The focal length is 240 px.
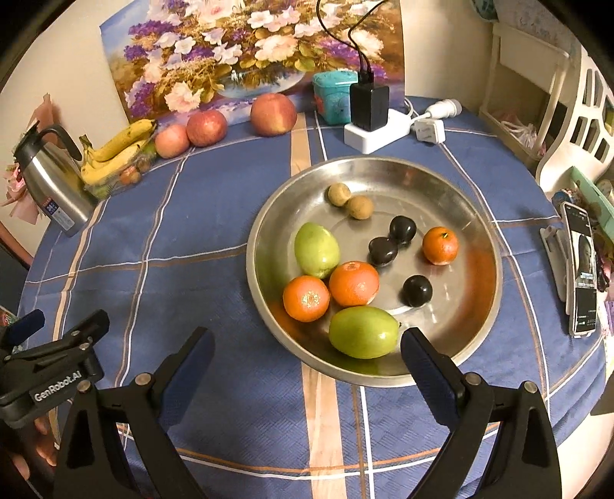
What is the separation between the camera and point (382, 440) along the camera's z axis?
0.439ft

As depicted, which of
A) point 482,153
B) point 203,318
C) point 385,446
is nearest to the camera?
point 385,446

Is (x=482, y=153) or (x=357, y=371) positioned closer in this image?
(x=357, y=371)

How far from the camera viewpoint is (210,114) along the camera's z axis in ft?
1.08

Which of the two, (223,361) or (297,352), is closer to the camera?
(297,352)

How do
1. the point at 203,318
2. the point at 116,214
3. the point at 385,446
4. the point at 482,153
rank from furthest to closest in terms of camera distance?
the point at 116,214
the point at 482,153
the point at 203,318
the point at 385,446

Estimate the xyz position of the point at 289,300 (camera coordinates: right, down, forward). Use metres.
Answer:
(-0.012, 0.028, 0.176)

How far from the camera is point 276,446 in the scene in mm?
140

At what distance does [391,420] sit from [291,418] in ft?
0.25

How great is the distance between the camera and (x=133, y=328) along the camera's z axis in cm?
20.5

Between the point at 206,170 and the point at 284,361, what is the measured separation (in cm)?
29.8

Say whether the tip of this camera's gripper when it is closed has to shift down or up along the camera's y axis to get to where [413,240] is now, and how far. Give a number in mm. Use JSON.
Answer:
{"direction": "up", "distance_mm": 60}

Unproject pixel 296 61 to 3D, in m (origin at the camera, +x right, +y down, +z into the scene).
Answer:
(-0.017, -0.362, 0.307)

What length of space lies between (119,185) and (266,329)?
0.44 metres

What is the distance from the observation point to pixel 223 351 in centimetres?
18.5

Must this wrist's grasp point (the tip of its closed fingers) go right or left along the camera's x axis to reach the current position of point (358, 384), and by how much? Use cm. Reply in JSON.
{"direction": "right", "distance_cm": 3.3}

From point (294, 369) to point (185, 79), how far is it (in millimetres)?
508

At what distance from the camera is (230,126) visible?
39.7cm

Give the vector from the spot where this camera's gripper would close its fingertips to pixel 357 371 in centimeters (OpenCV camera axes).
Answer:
(3.3, 3.4, 1.1)

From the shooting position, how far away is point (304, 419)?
15.0cm

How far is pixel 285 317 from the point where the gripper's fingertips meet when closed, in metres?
0.05

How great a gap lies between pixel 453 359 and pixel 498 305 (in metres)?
0.06

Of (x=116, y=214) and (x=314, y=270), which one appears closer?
(x=314, y=270)

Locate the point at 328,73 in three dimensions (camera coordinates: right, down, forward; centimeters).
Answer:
(3.8, -31.7, 29.7)

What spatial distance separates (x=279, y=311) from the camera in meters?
0.18

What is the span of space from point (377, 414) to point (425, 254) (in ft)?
0.47

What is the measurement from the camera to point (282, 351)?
18.1cm
